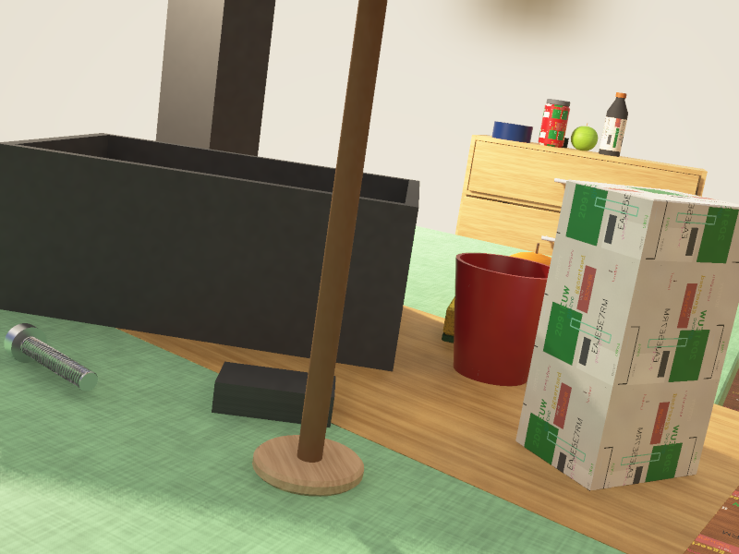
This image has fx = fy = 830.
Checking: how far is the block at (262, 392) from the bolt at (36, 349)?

About 5.6 inches apart.

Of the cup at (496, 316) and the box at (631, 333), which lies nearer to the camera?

The box is the nearer one.

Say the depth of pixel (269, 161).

Somewhere near 30.0 inches.

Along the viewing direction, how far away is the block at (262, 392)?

Maybe 18.7 inches.

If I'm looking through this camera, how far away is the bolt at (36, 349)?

The bolt at (36, 349) sits about 19.5 inches away.

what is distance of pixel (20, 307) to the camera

23.8 inches from the camera.

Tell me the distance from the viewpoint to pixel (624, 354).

Roughly 17.0 inches from the viewpoint.

